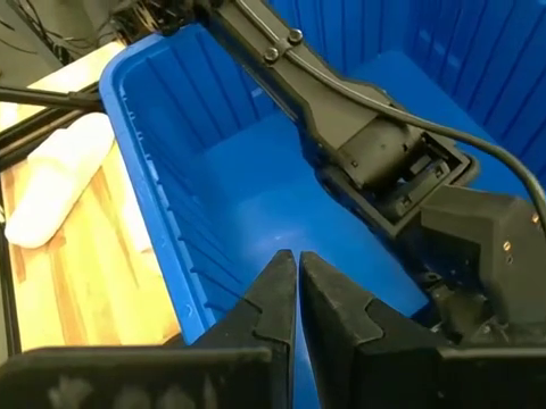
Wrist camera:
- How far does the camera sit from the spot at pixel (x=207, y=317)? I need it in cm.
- 28.0 centimeters.
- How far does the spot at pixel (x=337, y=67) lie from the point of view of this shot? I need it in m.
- It's about 0.562 meters away.
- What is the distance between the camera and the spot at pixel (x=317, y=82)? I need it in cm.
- 25.4 centimeters, roughly.
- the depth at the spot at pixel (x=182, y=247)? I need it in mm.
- Looks like 312 millimeters.
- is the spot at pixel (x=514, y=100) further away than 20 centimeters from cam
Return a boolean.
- True
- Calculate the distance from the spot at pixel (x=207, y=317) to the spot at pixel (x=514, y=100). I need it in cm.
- Estimated: 41.9 centimeters.
